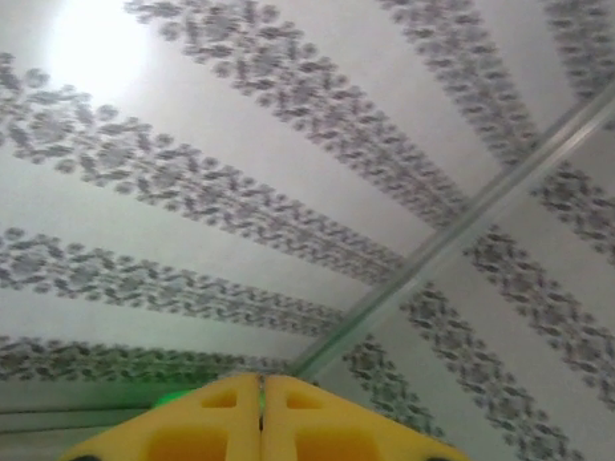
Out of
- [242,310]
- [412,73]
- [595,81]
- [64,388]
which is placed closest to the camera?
[412,73]

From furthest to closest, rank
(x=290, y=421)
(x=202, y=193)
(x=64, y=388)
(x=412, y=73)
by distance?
(x=64, y=388), (x=412, y=73), (x=202, y=193), (x=290, y=421)

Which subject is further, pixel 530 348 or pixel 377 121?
pixel 530 348

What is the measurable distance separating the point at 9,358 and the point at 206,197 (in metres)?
0.268

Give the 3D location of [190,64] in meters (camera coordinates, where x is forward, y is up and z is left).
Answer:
(0.393, 0.128, 0.090)

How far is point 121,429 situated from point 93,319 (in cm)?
52.9

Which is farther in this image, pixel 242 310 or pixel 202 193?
pixel 242 310

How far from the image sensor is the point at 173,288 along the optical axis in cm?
59.1

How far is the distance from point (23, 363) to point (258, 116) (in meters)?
0.364

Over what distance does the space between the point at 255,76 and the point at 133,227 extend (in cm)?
18.4

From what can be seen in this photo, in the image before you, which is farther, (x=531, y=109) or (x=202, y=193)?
(x=531, y=109)

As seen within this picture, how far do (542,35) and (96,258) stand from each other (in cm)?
55.5

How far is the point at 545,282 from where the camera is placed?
785 mm

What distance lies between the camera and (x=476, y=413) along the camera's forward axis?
795mm

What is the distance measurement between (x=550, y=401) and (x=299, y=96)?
0.560 meters

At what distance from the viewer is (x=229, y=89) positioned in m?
0.432

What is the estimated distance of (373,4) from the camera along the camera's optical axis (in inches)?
17.83

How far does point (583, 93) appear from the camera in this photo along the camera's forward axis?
77.7cm

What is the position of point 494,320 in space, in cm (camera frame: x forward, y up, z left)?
(80.9, -13.3, -27.6)

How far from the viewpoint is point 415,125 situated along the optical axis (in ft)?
2.018

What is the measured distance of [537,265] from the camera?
79.5 centimetres

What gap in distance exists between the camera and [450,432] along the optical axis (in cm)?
80.8

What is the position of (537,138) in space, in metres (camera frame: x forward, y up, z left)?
(0.804, 0.137, -0.339)
